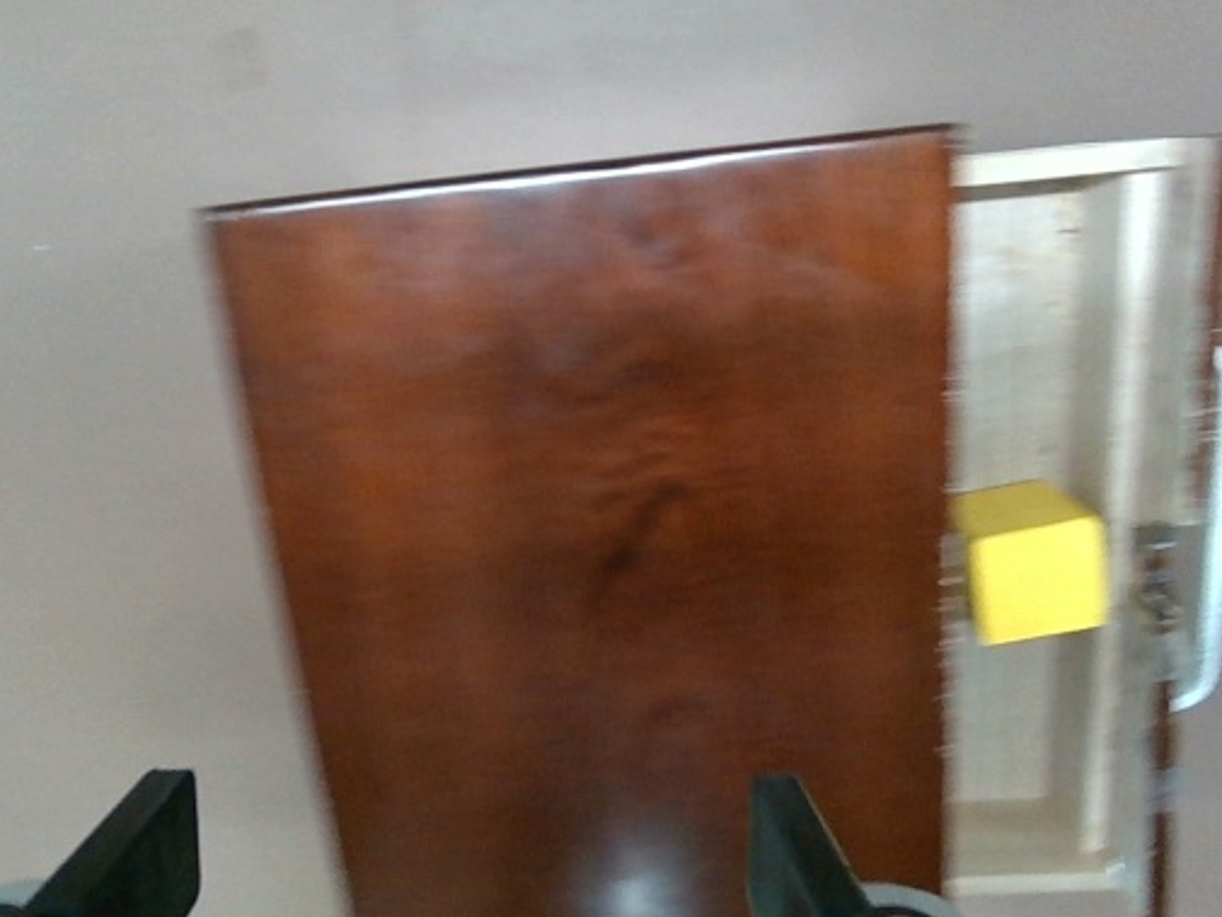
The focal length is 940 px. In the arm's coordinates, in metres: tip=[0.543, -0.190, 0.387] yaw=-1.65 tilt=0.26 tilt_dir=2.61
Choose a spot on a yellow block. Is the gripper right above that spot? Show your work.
Yellow block: at (1036, 545)
Where the gripper would land: (564, 452)
Offset right in the picture ≈ 0.185 m
Offset up in the picture ≈ -0.049 m
Picture right, in the arm's axes = (cos(yaw), sin(yaw)) = (cos(-1.65), sin(-1.65)) = (-0.079, -0.997)
Picture up, in the arm's axes = (-sin(yaw), cos(yaw)) = (0.997, -0.079)
Move = offset right × picture right + offset up × picture up = 0.185 × (-0.079, -0.997) + (-0.049) × (0.997, -0.079) = (-0.063, -0.181) m
New position = tip + move = (0.543, -0.190) + (-0.063, -0.181) = (0.480, -0.371) m
Length of the move = √((-0.063)² + (-0.181)²) = 0.192 m
Lined up (within 0.02 m)? 0.192 ≥ 0.02, so no
